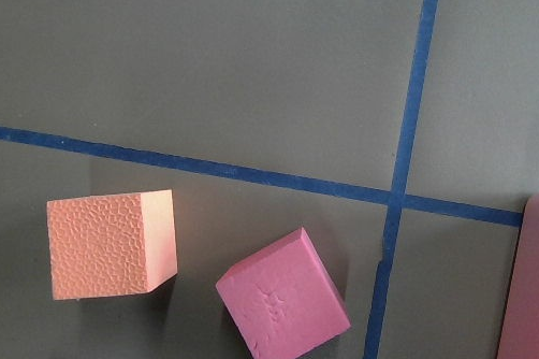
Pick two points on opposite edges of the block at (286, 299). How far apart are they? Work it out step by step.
True span ≈ 6.2 cm
Edges: (237, 326), (329, 276)
Span in the image = √((329 - 237)² + (326 - 276)²) = 105 px
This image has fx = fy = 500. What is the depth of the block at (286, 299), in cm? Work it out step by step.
Depth = focal length × true span / span in the image = 500 × 6.2 / 105 = 29.5 cm
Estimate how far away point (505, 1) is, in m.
0.35
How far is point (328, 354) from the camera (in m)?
0.35
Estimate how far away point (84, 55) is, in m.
0.36
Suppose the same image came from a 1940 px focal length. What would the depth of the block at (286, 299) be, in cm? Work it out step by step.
Depth = focal length × true span / span in the image = 1940 × 6.2 / 105 = 114.6 cm
